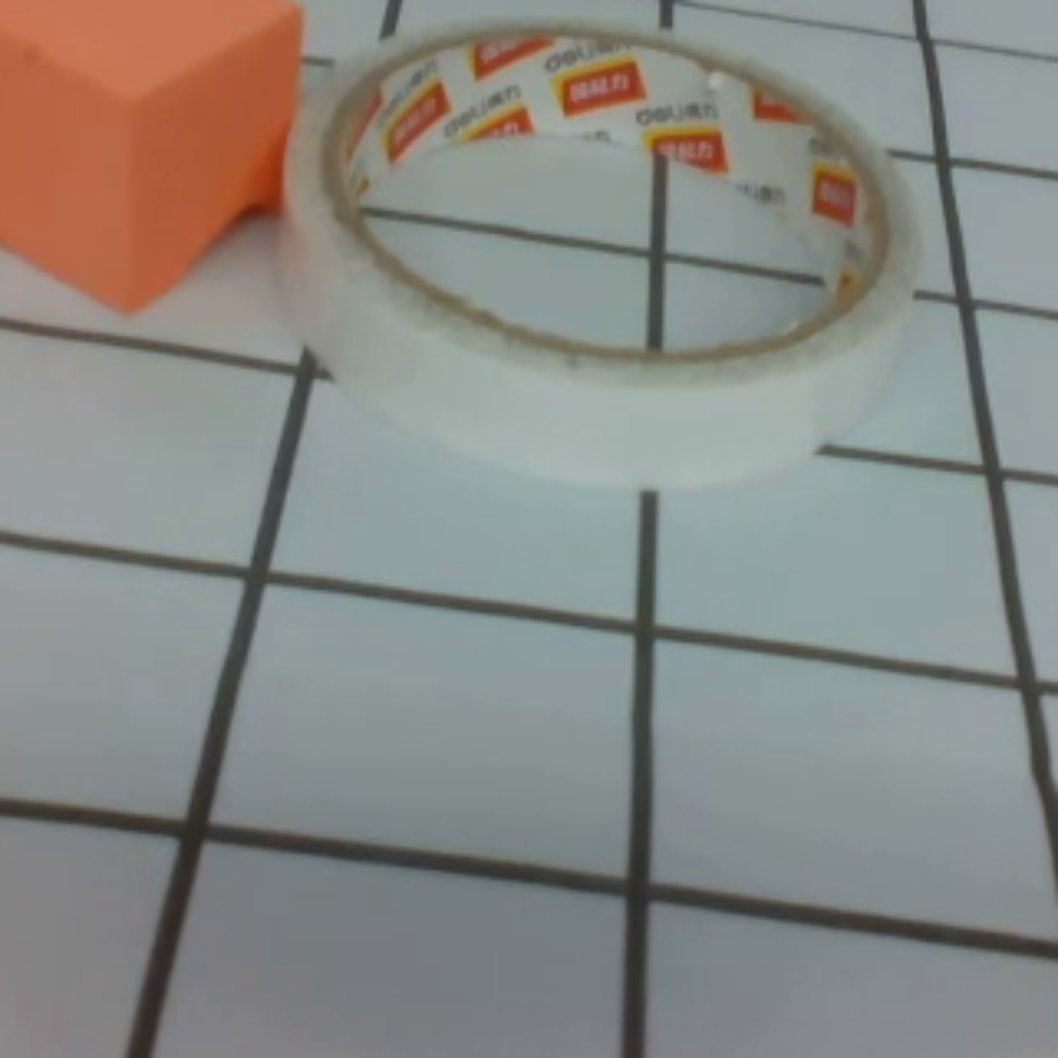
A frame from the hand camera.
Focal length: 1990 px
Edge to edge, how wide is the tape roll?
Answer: To fit around the tape roll, the fingers should spread 0.089m.
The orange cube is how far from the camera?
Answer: From where the picture was taken, the orange cube is about 0.256m away.
